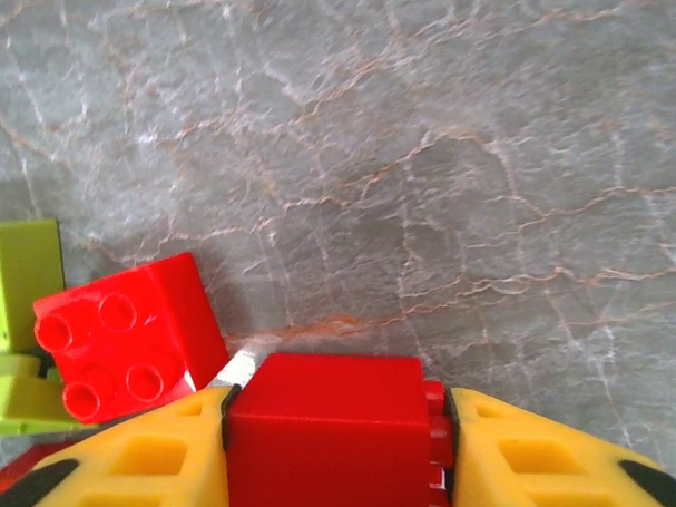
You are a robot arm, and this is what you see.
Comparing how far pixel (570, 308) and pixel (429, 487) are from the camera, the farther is pixel (570, 308).
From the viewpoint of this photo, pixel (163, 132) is 10.9 cm away.
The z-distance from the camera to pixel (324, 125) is 10.4 cm.
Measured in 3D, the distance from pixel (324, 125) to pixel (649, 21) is 7.4 cm.
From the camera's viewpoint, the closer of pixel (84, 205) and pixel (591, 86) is pixel (591, 86).
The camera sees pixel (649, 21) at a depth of 9.1 cm.
